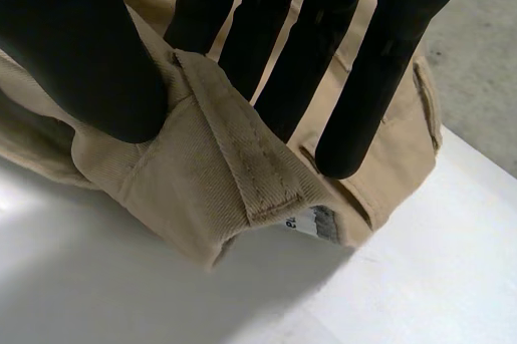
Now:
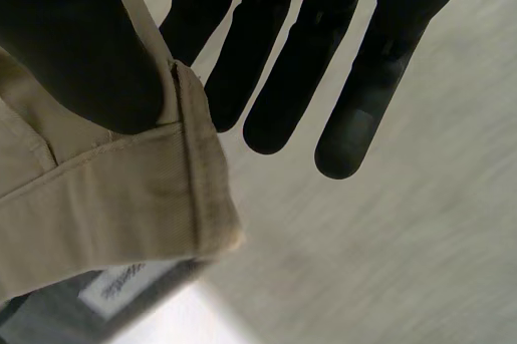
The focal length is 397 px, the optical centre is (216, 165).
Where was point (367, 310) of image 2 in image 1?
out of view
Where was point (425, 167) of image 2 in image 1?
out of view
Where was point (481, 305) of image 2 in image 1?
out of view
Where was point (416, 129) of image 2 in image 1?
out of view
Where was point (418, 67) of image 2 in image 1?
out of view
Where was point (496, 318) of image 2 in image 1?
out of view
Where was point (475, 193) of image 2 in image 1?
out of view
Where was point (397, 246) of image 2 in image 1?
out of view
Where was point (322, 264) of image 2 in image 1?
out of view
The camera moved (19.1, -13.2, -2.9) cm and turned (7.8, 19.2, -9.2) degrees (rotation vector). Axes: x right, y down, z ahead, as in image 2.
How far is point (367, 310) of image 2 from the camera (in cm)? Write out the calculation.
Same point in image 1: out of view, so can't triangulate
Depth ~ 65.0 cm
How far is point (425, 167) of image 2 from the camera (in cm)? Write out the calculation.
Same point in image 1: out of view, so can't triangulate
Depth ~ 61.5 cm
